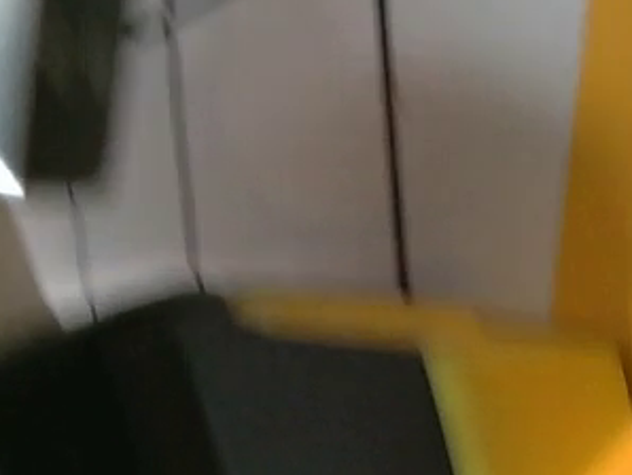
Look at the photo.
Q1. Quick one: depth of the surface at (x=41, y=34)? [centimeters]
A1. Somewhere near 12.1 centimeters.

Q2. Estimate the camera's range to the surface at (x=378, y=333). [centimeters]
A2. 11.6 centimeters.

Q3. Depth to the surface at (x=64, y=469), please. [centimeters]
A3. Maybe 10.8 centimeters.

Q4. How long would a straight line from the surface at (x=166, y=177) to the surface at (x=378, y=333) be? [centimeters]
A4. Looks like 17.0 centimeters.

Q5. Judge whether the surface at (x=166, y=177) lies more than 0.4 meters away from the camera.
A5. nope

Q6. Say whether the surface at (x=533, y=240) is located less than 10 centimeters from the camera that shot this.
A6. nope

